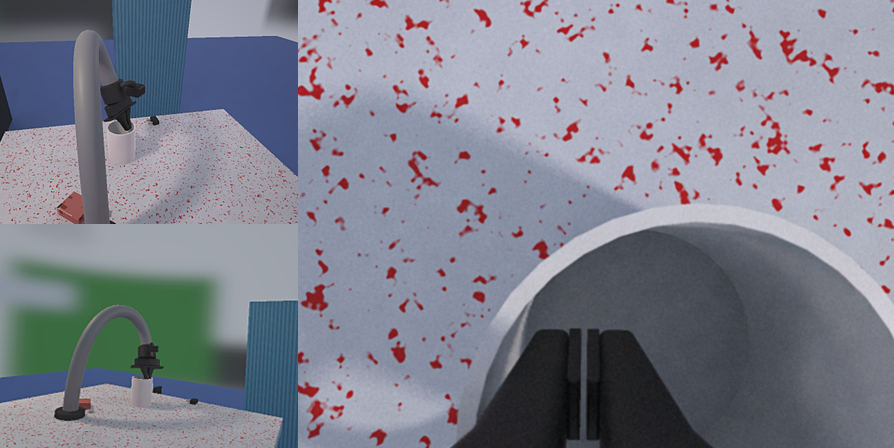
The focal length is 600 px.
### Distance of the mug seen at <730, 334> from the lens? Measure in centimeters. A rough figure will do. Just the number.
20

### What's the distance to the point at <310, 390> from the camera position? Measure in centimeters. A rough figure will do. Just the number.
20

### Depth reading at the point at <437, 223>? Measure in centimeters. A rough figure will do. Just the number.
20

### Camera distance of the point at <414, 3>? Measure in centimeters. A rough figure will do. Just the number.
20

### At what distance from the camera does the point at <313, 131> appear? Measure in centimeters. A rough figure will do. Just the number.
20

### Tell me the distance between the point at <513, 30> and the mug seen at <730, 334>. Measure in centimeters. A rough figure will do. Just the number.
12

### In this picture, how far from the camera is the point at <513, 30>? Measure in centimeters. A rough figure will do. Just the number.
20

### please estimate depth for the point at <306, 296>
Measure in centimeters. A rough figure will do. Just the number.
20

